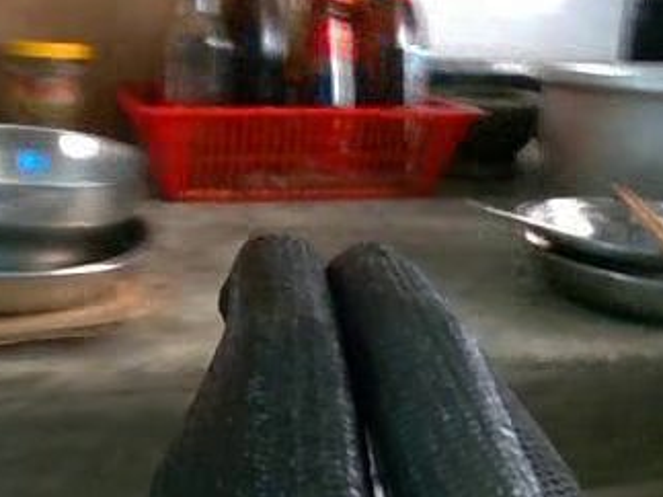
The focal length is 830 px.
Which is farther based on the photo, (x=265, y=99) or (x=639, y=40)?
(x=639, y=40)

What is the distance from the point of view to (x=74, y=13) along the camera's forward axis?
32.09 inches

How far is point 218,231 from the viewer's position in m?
0.599

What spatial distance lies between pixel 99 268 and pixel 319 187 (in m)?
0.349

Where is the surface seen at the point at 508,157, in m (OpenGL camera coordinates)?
(0.178, 0.094, -0.872)

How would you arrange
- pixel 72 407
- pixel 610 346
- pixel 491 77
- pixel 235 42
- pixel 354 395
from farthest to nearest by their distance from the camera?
pixel 491 77, pixel 235 42, pixel 610 346, pixel 72 407, pixel 354 395

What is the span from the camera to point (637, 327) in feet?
1.541

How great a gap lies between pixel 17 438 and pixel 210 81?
0.412 meters

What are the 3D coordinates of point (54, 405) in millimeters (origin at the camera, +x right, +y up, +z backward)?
(-116, -66, -344)

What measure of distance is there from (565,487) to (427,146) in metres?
0.686

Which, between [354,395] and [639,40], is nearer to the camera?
[354,395]

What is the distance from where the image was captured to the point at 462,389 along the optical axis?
68mm

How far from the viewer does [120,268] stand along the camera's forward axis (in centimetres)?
40.8

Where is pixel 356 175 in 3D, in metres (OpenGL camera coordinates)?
(0.020, 0.064, -0.733)

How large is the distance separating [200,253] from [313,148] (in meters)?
0.202

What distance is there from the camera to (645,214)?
21.23 inches

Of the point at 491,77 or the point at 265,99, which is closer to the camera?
the point at 265,99

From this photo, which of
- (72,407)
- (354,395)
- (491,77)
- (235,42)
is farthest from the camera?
(491,77)

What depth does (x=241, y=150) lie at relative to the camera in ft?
2.250

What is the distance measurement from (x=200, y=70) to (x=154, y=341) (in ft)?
1.153

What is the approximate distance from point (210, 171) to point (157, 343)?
0.313 metres

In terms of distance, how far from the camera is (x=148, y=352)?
38.3 cm

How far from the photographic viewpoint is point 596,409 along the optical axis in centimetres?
43.2
